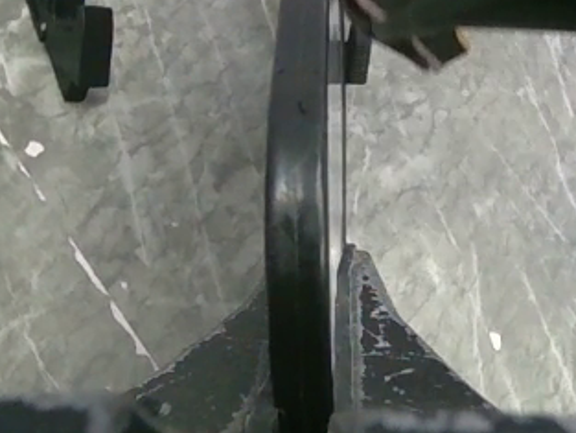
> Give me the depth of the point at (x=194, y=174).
It's about 0.346 metres away.
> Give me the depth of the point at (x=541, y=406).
It's about 0.408 metres away.
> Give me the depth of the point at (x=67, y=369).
It's about 0.276 metres away.
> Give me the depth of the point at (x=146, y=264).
It's about 0.313 metres away.
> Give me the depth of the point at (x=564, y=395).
It's about 0.423 metres away.
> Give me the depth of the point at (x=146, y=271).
It's about 0.311 metres away.
